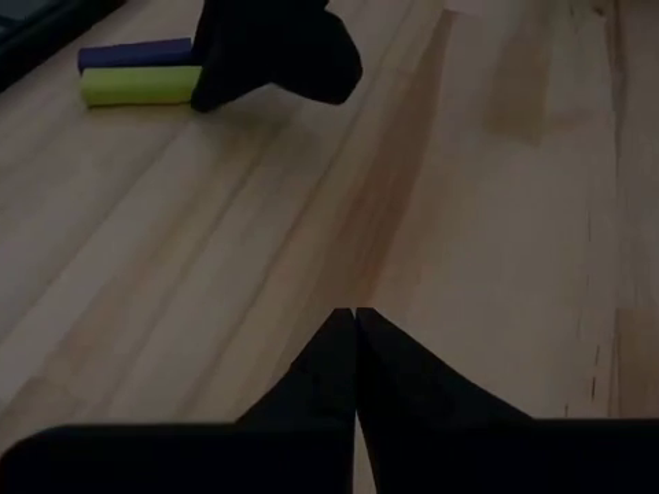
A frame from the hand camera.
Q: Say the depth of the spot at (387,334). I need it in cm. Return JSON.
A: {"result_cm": 8.9}
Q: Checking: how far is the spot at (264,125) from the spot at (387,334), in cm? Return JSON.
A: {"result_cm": 22.0}
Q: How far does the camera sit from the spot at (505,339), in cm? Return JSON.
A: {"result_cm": 20.2}
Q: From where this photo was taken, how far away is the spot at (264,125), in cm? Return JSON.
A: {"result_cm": 28.1}
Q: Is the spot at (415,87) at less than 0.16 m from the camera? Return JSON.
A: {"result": false}
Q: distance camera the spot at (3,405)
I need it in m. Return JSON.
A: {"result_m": 0.170}
